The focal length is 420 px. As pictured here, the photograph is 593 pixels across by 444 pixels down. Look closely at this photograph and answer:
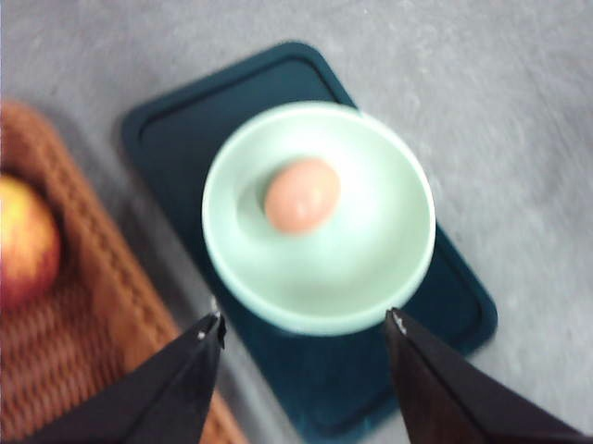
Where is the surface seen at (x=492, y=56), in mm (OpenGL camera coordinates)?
(161, 144, -371)

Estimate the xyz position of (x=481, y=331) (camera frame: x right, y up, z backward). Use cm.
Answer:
(12.2, -7.8, -30.0)

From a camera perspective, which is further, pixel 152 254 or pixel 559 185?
pixel 559 185

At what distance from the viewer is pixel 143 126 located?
298 mm

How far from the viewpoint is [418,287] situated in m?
0.304

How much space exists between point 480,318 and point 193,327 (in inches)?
9.71

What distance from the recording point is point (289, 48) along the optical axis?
32.9cm

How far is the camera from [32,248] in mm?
211

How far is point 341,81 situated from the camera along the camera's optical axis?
1.114ft

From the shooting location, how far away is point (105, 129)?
0.296 metres

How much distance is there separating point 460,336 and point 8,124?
12.15 inches

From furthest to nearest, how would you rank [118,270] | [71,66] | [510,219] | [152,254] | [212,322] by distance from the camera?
[510,219] > [71,66] > [152,254] > [118,270] > [212,322]

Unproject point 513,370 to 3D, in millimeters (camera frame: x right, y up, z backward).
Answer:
(146, -107, -302)

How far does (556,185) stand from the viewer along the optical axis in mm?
349

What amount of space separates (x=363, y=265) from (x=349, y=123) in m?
0.095

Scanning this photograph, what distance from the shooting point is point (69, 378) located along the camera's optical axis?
9.67 inches

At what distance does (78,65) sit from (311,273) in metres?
0.225

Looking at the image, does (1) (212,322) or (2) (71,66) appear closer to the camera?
(1) (212,322)

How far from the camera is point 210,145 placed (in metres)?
0.305

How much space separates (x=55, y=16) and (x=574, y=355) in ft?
1.508

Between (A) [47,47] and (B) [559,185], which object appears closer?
(A) [47,47]

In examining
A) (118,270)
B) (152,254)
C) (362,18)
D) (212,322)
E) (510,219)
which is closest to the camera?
(212,322)

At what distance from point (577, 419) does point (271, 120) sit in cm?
29.8
